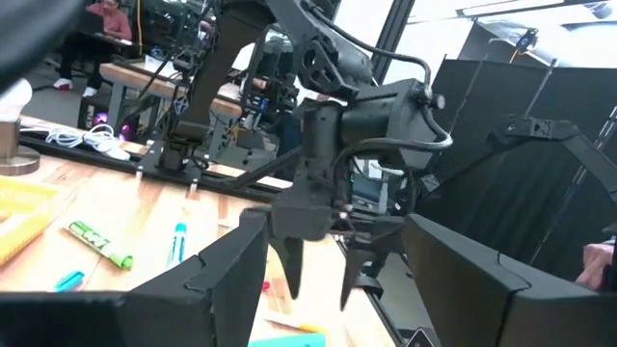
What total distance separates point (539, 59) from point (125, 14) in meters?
4.89

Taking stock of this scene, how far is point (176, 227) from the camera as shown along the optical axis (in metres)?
0.49

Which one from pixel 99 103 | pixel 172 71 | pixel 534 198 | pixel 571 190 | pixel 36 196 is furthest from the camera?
pixel 99 103

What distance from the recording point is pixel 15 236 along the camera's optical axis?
1.080ft

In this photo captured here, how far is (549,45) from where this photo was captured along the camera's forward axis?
362.3 cm

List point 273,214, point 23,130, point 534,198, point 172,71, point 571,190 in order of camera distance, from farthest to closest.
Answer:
point 172,71
point 534,198
point 571,190
point 23,130
point 273,214

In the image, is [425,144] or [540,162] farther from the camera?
[540,162]

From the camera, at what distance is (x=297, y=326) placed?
399mm

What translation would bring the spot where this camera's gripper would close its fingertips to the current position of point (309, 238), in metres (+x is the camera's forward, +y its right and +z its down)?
(0.157, -0.011, 0.034)

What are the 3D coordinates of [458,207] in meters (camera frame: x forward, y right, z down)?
(2.393, 1.138, 0.240)

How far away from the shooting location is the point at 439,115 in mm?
2750

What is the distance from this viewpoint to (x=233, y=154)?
3209 millimetres

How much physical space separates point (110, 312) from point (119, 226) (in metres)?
0.51

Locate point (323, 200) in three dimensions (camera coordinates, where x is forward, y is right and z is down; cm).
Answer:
(26.9, 1.1, 2.1)

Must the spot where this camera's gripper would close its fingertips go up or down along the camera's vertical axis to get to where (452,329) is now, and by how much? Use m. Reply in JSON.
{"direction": "down", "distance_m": 0.020}

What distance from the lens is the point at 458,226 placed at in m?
2.36

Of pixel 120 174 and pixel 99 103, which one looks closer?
pixel 120 174

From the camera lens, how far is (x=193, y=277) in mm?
63

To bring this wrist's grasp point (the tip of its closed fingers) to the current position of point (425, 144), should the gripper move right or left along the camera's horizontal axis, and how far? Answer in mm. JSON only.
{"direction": "right", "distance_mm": 82}

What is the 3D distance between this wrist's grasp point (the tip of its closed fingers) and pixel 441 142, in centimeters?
18.5

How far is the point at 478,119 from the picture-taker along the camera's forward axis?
233.3 cm

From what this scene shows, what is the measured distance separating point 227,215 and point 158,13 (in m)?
4.08

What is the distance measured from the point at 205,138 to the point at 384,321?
19.00 inches

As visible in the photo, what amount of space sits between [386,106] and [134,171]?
22.06 inches

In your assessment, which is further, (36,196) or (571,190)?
(571,190)

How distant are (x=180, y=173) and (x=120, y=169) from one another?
0.11m

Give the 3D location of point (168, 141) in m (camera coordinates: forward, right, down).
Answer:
(0.640, -0.293, -0.073)
